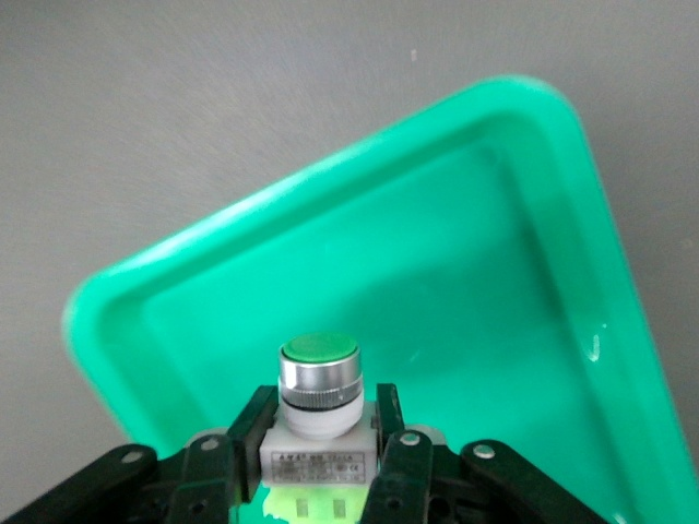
- Estimate, in the real 3D scene, the distance from pixel column 307, row 18 to the green tray located at column 492, row 252. Reply in plain English.
- The green tray located at column 492, row 252 lies at a distance from pixel column 307, row 18 of about 152 mm.
- Judging from the image, how far is the green cap located at column 320, row 348 from pixel column 677, row 295? Reply in plain English.
- The distance separating the green cap located at column 320, row 348 and pixel column 677, row 295 is roughly 219 mm.
- How far is the green tray located at column 492, row 252 from me, looking through this camera? Reply in plain English.
- The photo places the green tray located at column 492, row 252 at a depth of 231 mm.
